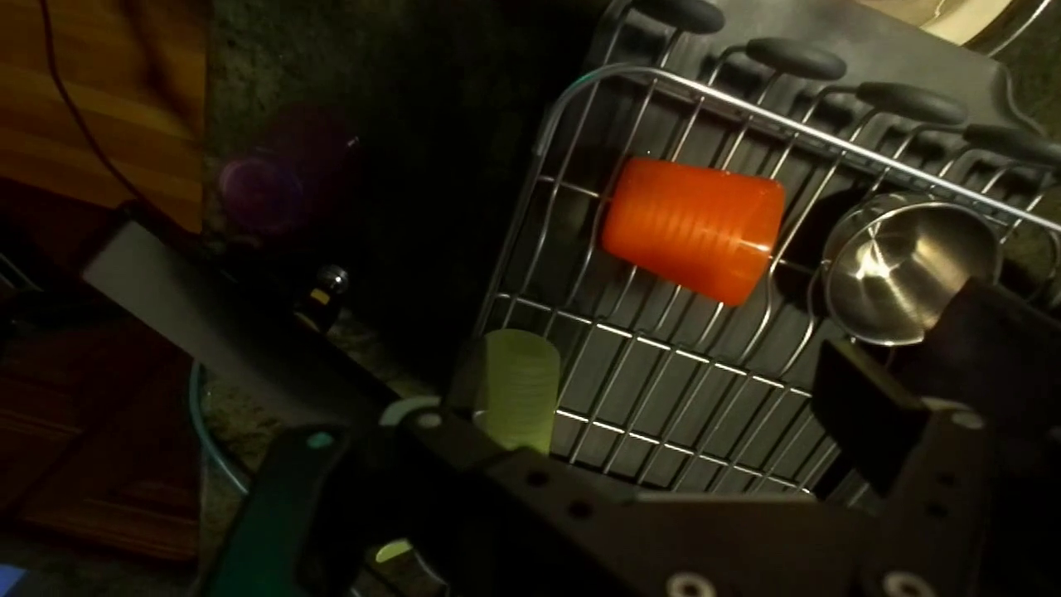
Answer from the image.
To grasp the orange cup, the gripper must open about 89 millimetres.
The picture puts the orange cup at a depth of 329 millimetres.
